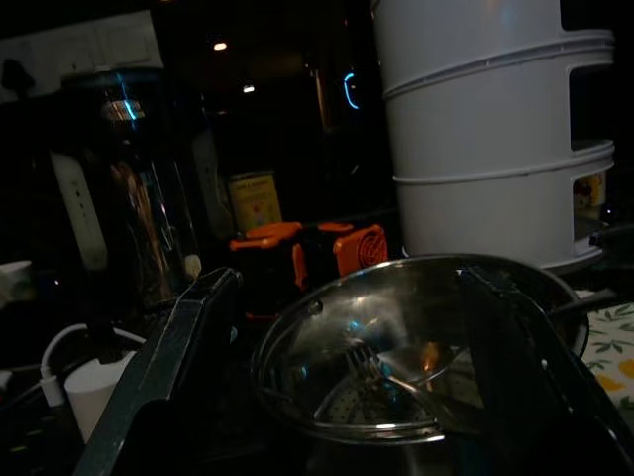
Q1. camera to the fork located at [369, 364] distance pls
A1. 22.6 cm

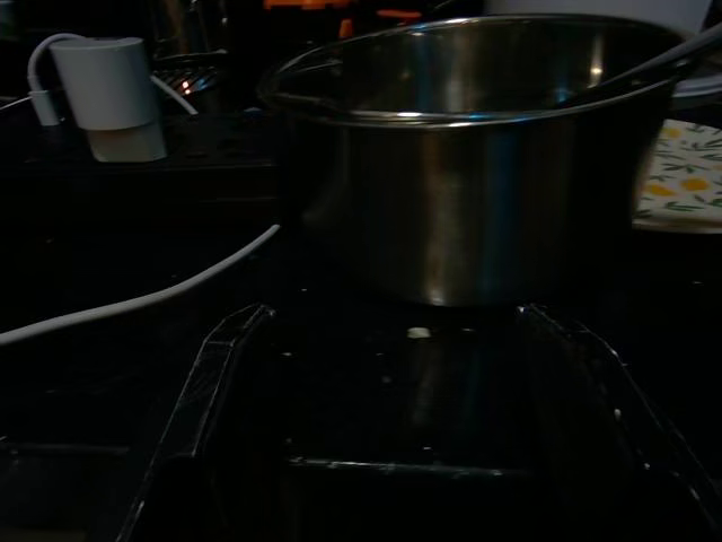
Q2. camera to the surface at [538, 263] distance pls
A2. 16.4 cm

